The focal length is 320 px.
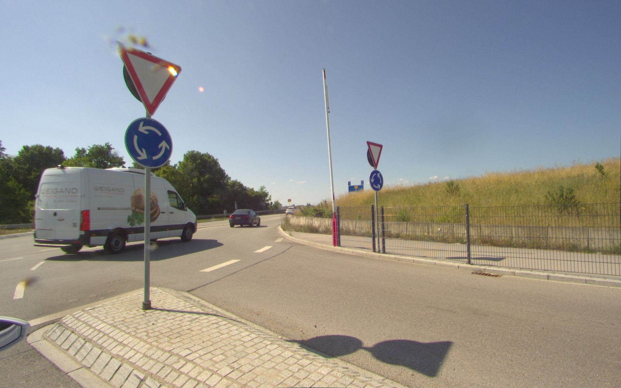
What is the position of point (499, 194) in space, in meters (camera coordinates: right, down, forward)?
(10.90, -0.30, 18.35)

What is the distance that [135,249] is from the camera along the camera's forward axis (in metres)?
11.1

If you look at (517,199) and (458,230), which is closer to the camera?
(458,230)

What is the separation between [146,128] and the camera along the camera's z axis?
12.6 ft

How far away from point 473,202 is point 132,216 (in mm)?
16126

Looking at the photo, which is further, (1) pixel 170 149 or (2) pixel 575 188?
(2) pixel 575 188

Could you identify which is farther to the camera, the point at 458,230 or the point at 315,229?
the point at 315,229

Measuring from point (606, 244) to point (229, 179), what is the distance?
66924mm

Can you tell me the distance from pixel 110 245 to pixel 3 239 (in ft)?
32.4

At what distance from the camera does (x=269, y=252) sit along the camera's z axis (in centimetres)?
992

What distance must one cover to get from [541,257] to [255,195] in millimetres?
62330

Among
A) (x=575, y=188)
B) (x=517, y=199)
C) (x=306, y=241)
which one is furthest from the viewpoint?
(x=517, y=199)

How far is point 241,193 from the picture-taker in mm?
65519

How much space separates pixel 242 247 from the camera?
1098cm

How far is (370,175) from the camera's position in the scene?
349 inches

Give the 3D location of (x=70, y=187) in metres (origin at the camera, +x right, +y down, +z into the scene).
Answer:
(-6.75, -0.35, 8.91)

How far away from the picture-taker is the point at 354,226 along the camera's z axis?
16.3 meters

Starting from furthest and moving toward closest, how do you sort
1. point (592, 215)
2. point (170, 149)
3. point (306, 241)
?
point (592, 215) > point (306, 241) > point (170, 149)

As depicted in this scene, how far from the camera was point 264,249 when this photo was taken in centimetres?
1072

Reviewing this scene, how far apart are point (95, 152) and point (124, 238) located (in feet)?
192

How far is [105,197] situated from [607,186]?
20.9m

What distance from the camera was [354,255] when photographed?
913 centimetres

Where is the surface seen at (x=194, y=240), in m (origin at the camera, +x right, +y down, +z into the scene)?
(-5.01, 1.70, 13.72)
